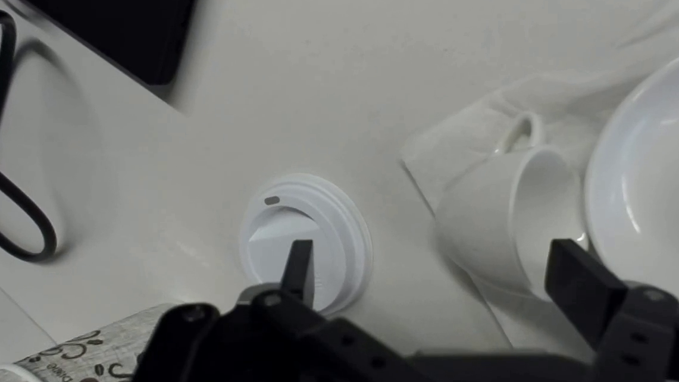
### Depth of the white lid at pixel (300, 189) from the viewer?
Approximately 10.2 inches.

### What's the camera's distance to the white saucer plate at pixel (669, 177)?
Approximately 6.9 inches.

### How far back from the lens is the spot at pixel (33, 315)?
Approximately 18.4 inches.

